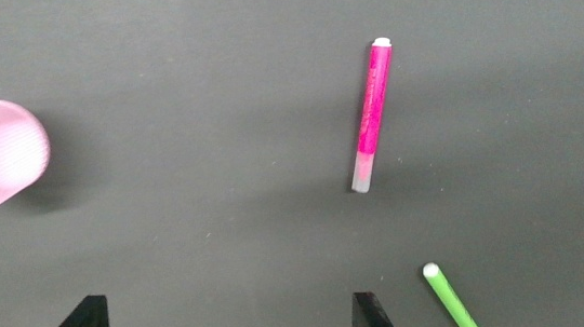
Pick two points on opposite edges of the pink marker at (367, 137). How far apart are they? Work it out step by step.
True span ≈ 13.6 cm
Edge pixels: (359, 192), (383, 38)
Span in pixels = √((383 − 359)² + (192 − 38)²) = 156 px
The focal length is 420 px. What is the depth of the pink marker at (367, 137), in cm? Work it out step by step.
Depth = focal length × true span / span in pixels = 420 × 13.6 / 156 = 36.6 cm
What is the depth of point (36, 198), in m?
0.382
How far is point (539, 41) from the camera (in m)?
0.349
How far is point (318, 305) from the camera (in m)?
0.422
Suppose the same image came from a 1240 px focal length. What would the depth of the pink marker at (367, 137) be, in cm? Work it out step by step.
Depth = focal length × true span / span in pixels = 1240 × 13.6 / 156 = 108.1 cm
